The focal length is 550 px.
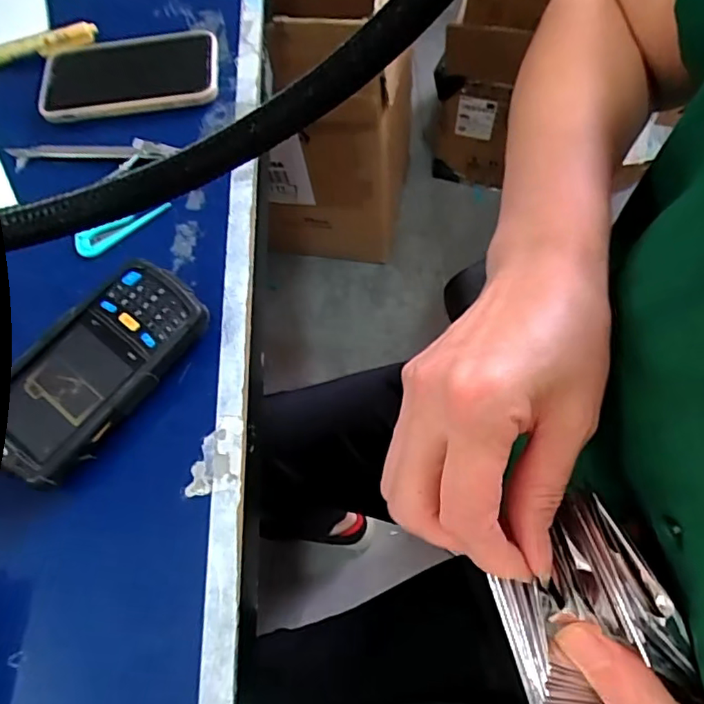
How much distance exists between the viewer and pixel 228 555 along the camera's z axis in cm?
32.6

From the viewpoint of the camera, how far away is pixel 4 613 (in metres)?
0.322

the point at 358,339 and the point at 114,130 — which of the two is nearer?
the point at 114,130

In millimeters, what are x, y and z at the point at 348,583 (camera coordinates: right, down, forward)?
(-6, 439, 1045)

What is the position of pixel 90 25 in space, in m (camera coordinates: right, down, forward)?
(-0.235, -0.293, 0.496)

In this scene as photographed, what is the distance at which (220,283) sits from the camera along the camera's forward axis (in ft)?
1.314

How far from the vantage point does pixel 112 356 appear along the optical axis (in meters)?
0.351

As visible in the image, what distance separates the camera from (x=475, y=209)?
1.294m

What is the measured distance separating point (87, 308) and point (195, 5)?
33.2 centimetres

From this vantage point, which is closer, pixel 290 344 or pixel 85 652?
pixel 85 652

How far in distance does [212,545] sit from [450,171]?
121.2cm

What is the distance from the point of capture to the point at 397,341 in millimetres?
1233

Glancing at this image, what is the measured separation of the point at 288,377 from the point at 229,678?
927 mm

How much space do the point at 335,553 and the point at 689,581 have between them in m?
0.916

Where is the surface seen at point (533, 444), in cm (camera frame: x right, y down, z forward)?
(6.8, 3.5, 20.5)

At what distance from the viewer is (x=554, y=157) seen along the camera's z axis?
256mm

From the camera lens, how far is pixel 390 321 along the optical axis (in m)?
1.233

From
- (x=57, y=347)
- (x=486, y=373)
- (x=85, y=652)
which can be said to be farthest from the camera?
(x=57, y=347)

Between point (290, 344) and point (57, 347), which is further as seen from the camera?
point (290, 344)

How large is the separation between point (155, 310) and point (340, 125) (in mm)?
623

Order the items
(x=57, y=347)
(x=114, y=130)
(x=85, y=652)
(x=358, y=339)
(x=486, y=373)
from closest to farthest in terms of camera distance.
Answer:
(x=486, y=373) → (x=85, y=652) → (x=57, y=347) → (x=114, y=130) → (x=358, y=339)

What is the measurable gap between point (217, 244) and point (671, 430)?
0.322 m

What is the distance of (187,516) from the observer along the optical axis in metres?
0.337
